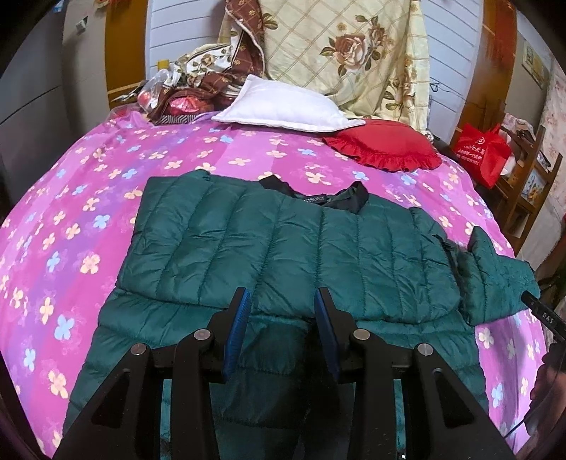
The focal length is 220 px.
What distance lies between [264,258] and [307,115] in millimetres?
512

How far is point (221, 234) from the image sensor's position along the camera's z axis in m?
0.219

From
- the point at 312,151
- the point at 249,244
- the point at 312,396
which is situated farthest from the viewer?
the point at 312,151

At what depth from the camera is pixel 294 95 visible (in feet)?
1.939

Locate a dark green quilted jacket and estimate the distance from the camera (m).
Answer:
[283, 255], 0.207 m

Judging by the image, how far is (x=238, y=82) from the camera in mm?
685

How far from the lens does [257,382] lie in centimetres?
14.6

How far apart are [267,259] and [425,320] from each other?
0.613 feet

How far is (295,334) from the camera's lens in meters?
0.183

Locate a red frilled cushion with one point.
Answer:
[386, 143]

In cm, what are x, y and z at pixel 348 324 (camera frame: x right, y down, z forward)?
(2.9, 3.8, 8.7)

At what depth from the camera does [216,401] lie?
0.130m

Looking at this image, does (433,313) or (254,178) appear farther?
(254,178)

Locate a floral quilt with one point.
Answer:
(347, 53)

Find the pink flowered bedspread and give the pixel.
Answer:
[71,226]

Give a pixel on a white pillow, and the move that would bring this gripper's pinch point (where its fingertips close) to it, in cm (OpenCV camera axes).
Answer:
[287,106], offset (1.1, -41.8, 42.5)

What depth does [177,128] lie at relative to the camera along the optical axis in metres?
0.556

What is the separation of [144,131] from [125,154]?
7.09 inches

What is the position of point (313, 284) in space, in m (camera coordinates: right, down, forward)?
(0.027, 0.042, 0.191)

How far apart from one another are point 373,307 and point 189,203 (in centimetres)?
23.1

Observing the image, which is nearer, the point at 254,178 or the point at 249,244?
the point at 249,244

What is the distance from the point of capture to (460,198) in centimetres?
46.1
